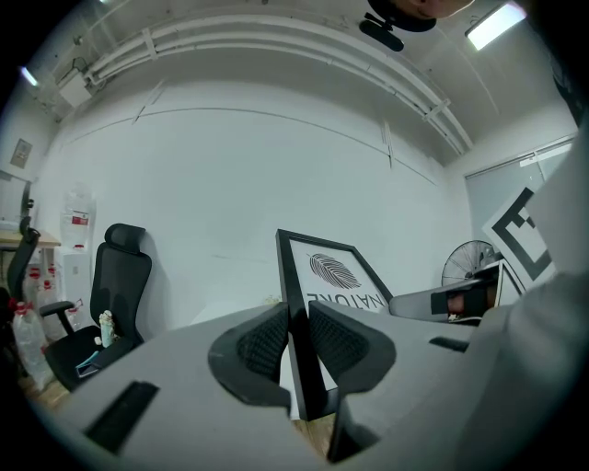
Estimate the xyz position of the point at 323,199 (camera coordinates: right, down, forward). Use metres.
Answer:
(0.191, -0.238, 0.926)

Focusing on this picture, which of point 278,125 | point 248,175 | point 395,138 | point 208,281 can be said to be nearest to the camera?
point 208,281

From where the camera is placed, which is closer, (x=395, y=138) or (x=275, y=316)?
(x=275, y=316)

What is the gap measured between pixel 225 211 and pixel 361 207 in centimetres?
94.4

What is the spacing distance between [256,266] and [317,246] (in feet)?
2.225

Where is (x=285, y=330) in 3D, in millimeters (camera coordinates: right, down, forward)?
(-8, 76, 96)

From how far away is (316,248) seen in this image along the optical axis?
0.607 ft

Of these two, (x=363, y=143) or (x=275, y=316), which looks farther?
(x=363, y=143)

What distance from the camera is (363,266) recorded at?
18.7 cm

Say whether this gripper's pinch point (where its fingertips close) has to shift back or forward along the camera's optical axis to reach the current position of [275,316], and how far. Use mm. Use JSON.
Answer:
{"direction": "back", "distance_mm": 26}

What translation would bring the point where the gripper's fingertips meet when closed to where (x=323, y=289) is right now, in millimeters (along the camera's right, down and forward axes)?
(21, 5, 30)

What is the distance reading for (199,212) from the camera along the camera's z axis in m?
0.747

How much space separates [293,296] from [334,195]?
3.059 feet

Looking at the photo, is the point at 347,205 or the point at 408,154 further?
the point at 408,154

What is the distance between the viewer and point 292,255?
15.8cm

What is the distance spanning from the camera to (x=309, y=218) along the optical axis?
35.11 inches

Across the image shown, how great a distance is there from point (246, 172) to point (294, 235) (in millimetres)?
824

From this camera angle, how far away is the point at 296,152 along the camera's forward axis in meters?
0.918

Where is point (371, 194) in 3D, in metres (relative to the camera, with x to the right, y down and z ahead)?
(0.614, -0.320, 1.025)

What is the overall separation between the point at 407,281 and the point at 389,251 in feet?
1.248

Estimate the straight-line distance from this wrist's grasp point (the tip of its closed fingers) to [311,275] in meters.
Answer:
0.039

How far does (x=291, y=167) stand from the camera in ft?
2.946

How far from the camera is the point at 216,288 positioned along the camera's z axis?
0.727 meters

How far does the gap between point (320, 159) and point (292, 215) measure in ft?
1.617

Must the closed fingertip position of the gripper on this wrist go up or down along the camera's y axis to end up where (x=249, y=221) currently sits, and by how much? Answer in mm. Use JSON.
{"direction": "up", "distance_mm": 130}

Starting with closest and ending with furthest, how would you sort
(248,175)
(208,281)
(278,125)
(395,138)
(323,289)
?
(323,289), (208,281), (248,175), (278,125), (395,138)

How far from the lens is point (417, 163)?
1.262 meters
